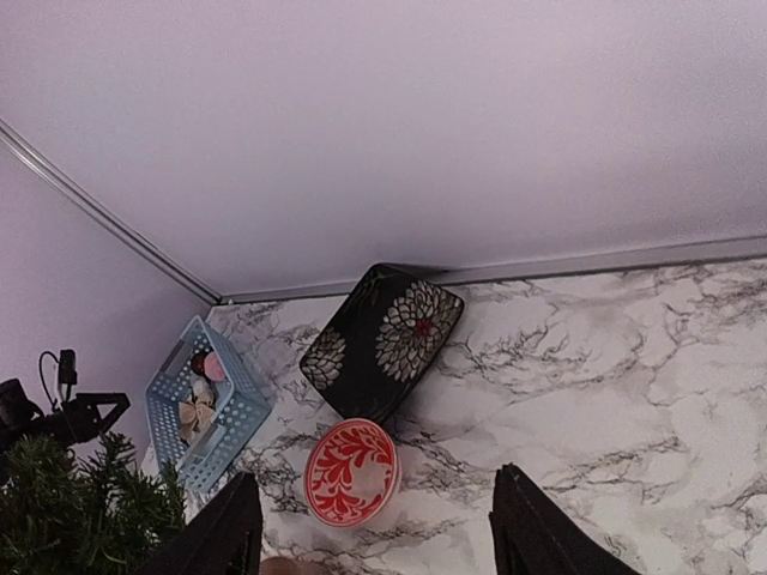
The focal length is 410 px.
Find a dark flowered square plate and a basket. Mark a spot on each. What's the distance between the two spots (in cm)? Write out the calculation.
Dark flowered square plate: at (368, 358), depth ≈ 52.4 cm
Basket: at (200, 461), depth ≈ 54.1 cm
Gap in the image plane ≈ 30.2 cm
Depth gap = 54.1 − 52.4 = 1.7 cm
Total distance = √(gap in the image plane² + depth gap²) = √(30.2² + 1.7²) = 30.2 cm
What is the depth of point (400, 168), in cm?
42.5
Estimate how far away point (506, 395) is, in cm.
38.9
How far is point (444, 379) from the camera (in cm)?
44.7
